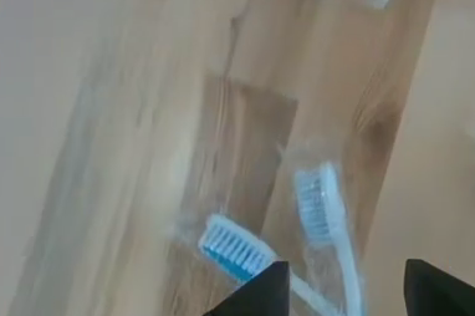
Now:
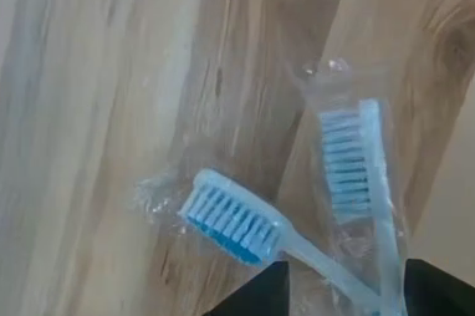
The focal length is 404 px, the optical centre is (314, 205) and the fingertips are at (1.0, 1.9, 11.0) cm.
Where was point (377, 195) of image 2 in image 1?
[339, 228]
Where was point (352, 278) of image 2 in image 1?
[319, 295]
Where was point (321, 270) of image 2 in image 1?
[296, 289]
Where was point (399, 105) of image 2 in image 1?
[343, 174]
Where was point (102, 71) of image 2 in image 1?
[131, 158]
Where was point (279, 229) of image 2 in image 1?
[268, 256]
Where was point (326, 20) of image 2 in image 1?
[289, 119]
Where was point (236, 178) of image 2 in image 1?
[236, 221]
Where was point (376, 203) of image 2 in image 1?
[338, 234]
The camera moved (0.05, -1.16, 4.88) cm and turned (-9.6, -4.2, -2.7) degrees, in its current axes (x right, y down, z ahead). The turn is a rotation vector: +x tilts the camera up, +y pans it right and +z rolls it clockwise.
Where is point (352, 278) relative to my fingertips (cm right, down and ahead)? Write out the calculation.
Match in image 1: (319, 295)
Lens distortion: small
With the camera's turn undone = (319, 295) rotated by (9.6, 4.2, 2.7) degrees = (346, 227)
Shift in y = 227 − 278 = -51 px
Pixels from centre = 227 − 205 = 22 px
Depth = (focal length × move down − pixels from centre × move ahead) / shift = (404 × (-1.16) − 22 × 4.88) / (-51) = (-468.64 − 107.36) / (-51) = -576 / (-51) = 11.3 cm
Right of the camera = (x − centre x) × depth / focal length = (352 − 314) × 11.3 / 404 = 1.1 cm
Down from the camera = (y − centre y) × depth / focal length = (278 − 205) × 11.3 / 404 = 2.0 cm
From the fingertips = (right, down, depth) − fingertips = (1.1, 2.0, 11.3) − (1.0, 1.9, 11.0) = (0.1, 0.1, 0.3) cm
Between the fingers? yes
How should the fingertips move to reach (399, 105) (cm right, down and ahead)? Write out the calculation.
Match in image 1: (343, 174)
Lens distortion: small
With the camera's turn undone = (343, 174) rotated by (9.6, 4.2, 2.7) degrees = (377, 106)
Shift in x = 377 − 399 = -22 px
Pixels from centre = 377 − 314 = 63 px
Depth = (focal length × move right − pixels from centre × move ahead) / shift = (404 × 0.05 − 63 × 4.88) / (-22) = (20.2 − 307.44) / (-22) = -287.24 / (-22) = 13.1 cm
Right of the camera = (x − centre x) × depth / focal length = (399 − 314) × 13.1 / 404 = 2.8 cm
Down from the camera = (y − centre y) × depth / focal length = (105 − 205) × 13.1 / 404 = -3.2 cm
From the fingertips = (right, down, depth) − fingertips = (2.8, -3.2, 13.1) − (1.0, 1.9, 11.0) = (1.8, -5.1, 2.1) cm
Between the fingers? no
